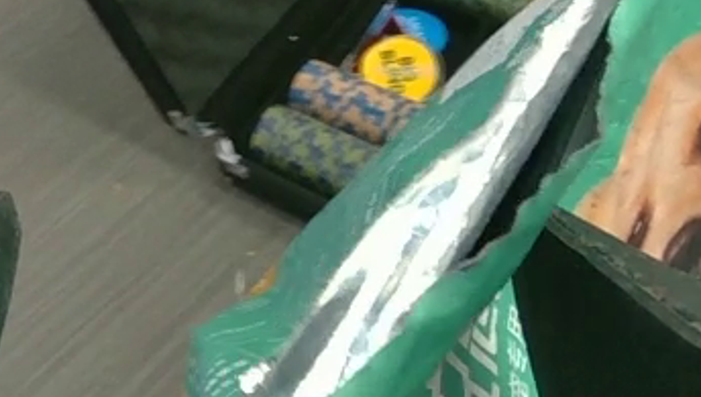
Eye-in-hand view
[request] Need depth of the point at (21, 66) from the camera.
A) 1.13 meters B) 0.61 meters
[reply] B
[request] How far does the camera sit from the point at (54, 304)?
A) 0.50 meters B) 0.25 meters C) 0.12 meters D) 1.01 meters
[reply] A
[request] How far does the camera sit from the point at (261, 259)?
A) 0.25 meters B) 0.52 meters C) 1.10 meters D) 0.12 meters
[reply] B
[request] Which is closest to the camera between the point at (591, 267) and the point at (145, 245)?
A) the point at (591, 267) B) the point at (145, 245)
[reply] A
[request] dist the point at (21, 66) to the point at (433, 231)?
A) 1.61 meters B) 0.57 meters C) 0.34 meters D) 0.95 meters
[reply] B
